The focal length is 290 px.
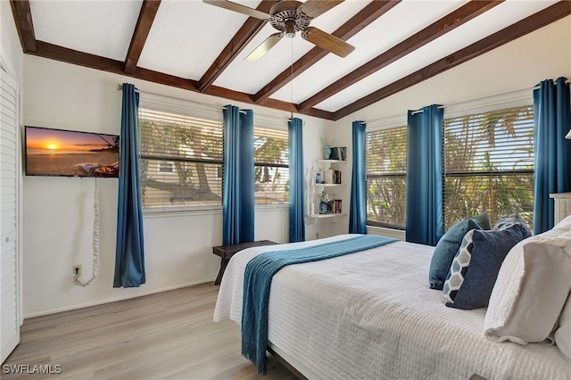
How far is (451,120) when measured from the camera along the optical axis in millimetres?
3686

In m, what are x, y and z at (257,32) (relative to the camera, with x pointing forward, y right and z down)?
(2.63, -0.25, -1.41)

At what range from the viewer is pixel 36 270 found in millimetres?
2768

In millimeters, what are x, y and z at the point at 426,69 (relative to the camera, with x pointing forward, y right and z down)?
(3762, 1803, -1551)

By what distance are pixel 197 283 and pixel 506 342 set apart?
3370mm

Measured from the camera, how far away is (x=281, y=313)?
5.82 feet

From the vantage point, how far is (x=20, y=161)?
2.56 m

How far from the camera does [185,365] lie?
2.04 metres

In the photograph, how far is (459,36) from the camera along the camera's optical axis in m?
3.15

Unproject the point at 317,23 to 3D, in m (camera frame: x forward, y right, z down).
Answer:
(2.83, 0.31, -1.60)

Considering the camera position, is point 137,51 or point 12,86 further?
point 137,51

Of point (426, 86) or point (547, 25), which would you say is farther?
point (426, 86)

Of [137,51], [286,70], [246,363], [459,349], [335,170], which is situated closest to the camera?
[459,349]

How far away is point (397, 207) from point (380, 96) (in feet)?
5.40

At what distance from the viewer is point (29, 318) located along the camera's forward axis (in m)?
2.72

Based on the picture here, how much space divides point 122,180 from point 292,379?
8.18ft

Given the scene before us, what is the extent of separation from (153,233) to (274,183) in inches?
72.1

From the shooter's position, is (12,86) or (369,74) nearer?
(12,86)

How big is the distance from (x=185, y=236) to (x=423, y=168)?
312 cm

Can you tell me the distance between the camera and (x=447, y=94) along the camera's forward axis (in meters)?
3.67

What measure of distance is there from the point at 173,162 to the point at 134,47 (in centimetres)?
129

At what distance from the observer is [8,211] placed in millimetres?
2109

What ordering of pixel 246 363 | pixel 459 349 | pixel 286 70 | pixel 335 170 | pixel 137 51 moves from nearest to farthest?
pixel 459 349 → pixel 246 363 → pixel 137 51 → pixel 286 70 → pixel 335 170
